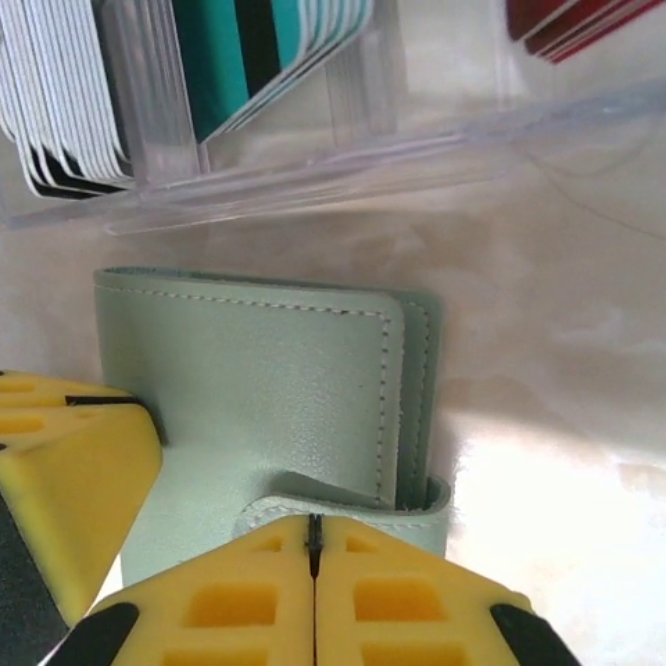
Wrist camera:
Prompt: vertical offset, wrist-cam image, gripper line to the card holder @ (258, 376)
Give it in cm. Count down as positive.
Response: -1.9

Prompt: Relative to the hand, does the card holder @ (258, 376) fall on the left or right?
Response: left

Prompt: does the snap strap @ (348, 502) fall within 3 centimeters of gripper tips
Response: Yes.

